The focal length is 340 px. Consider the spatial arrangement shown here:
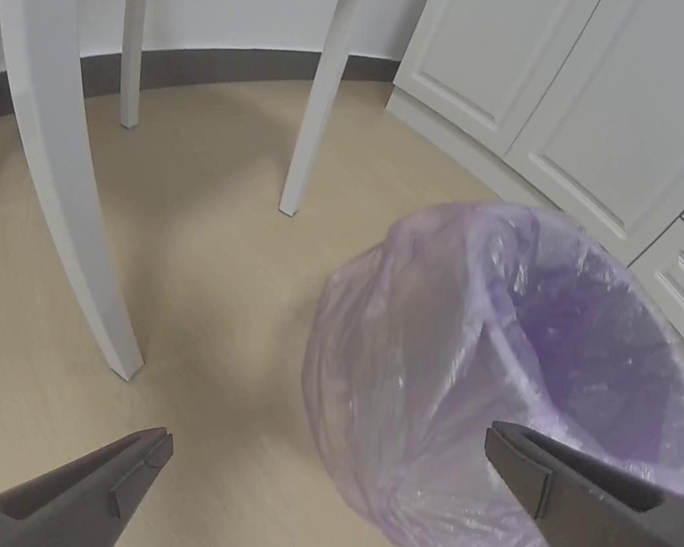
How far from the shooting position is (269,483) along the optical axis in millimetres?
282

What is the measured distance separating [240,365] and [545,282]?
307 mm

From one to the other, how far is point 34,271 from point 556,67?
1.008 m

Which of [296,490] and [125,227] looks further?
[125,227]

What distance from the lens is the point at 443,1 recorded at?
0.718m

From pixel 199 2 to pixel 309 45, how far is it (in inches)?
14.28

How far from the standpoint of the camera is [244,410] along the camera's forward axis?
31.7cm

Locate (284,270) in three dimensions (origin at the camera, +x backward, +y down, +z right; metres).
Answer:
(-0.452, -0.004, -0.077)

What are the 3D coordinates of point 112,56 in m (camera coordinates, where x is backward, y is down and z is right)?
(-0.540, -0.451, -0.471)

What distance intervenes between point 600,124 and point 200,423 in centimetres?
89.1

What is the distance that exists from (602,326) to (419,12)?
124.6 cm

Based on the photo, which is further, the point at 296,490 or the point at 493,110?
the point at 493,110

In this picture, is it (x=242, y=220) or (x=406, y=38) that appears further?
(x=406, y=38)

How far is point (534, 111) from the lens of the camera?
27.30 inches

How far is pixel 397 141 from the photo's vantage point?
2.809 feet

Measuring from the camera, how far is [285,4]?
2.371ft

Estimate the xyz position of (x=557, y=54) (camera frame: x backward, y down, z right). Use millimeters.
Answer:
(-602, -478, 484)

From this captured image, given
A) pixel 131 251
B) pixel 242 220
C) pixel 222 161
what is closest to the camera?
pixel 131 251

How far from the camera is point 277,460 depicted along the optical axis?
29.8 centimetres

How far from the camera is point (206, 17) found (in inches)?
24.55

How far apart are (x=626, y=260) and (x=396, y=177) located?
1.879ft

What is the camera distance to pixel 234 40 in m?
0.715

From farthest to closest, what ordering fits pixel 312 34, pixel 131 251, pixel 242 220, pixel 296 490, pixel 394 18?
pixel 394 18 > pixel 312 34 > pixel 242 220 > pixel 131 251 > pixel 296 490
